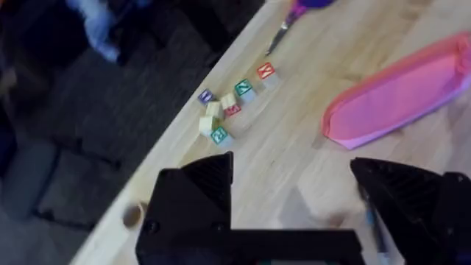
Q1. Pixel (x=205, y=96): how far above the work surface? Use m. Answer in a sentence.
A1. Its height is 0.032 m.

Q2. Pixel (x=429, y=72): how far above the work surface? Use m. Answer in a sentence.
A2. It's 0.074 m up.

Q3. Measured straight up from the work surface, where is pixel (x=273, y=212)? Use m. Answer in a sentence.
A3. It's 0.000 m up.

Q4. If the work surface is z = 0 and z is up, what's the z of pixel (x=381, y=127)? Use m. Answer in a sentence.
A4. Its height is 0.032 m.

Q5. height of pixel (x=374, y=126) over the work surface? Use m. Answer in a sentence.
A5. It's 0.041 m up.

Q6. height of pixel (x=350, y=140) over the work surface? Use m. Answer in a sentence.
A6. Its height is 0.032 m.

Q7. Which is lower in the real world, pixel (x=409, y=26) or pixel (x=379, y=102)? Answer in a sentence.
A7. Pixel (x=409, y=26) is lower.

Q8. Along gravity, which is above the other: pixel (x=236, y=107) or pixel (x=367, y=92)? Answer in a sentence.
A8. It's pixel (x=367, y=92).

